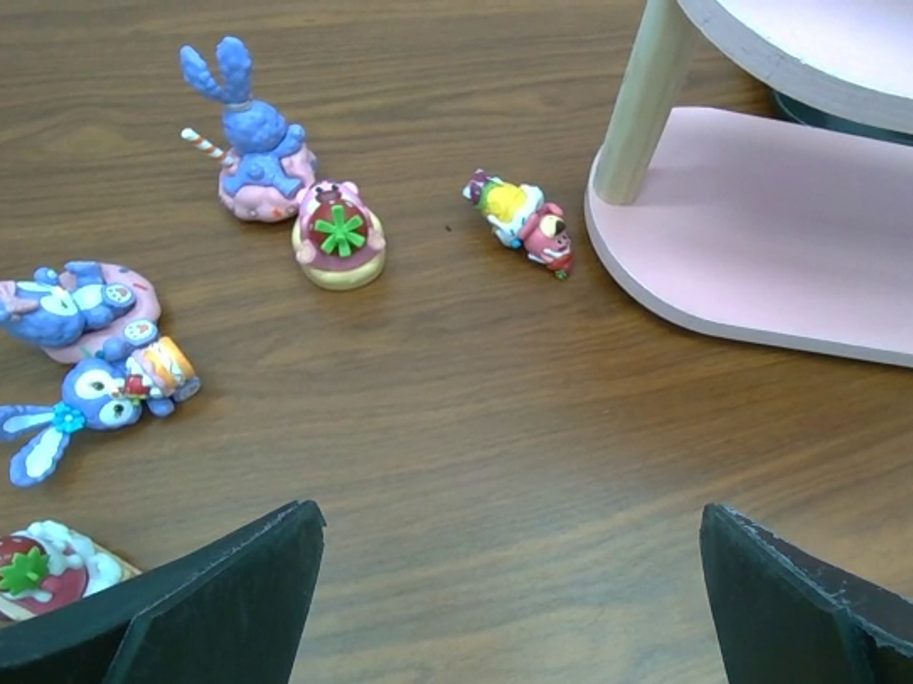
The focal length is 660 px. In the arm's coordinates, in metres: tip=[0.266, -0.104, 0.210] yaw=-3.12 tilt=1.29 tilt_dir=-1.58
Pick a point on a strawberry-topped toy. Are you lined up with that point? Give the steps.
Strawberry-topped toy: at (51, 565)
Where the gripper would land, going straight down: (477, 629)
Error right in the image ≈ -0.173 m
Error up in the image ≈ 0.014 m
Image right, in the arm's axes = (cos(yaw), sin(yaw)) = (cos(-3.12), sin(-3.12)) = (-1.000, -0.022)
Image up, in the arm's axes = (-sin(yaw), cos(yaw)) = (0.022, -1.000)
Move = error right × image right + error up × image up = -0.173 × (-1.000, -0.022) + 0.014 × (0.022, -1.000) = (0.173, -0.010) m
Target = tip + move = (0.266, -0.104) + (0.173, -0.010) = (0.439, -0.114) m
Length of the move = √(0.173² + (-0.010)²) = 0.173 m
Lined up (within 0.02 m)? 0.173 ≥ 0.02, so no
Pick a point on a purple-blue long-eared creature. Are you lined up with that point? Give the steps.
Purple-blue long-eared creature: at (260, 135)
Where the gripper would land, going straight down: (477, 629)
Error right in the image ≈ -0.137 m
Error up in the image ≈ 0.261 m
Image right, in the arm's axes = (cos(yaw), sin(yaw)) = (cos(-3.12), sin(-3.12)) = (-1.000, -0.022)
Image up, in the arm's axes = (-sin(yaw), cos(yaw)) = (0.022, -1.000)
Move = error right × image right + error up × image up = -0.137 × (-1.000, -0.022) + 0.261 × (0.022, -1.000) = (0.143, -0.258) m
Target = tip + move = (0.266, -0.104) + (0.143, -0.258) = (0.409, -0.362) m
Length of the move = √(0.143² + (-0.258)²) = 0.295 m
Lined up (within 0.02 m)? 0.295 ≥ 0.02, so no
